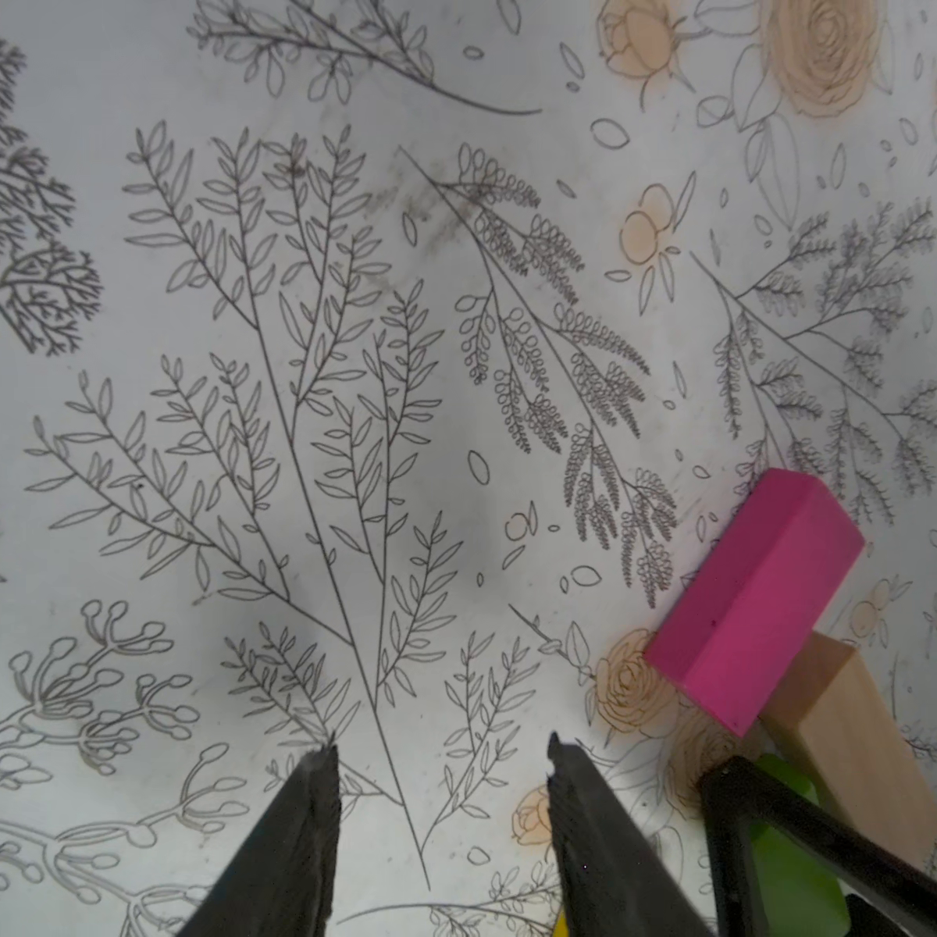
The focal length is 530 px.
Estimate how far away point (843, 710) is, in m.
0.149
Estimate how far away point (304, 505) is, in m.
0.104
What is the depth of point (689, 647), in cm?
13.1
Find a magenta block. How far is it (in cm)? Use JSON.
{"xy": [748, 600], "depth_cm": 13.0}
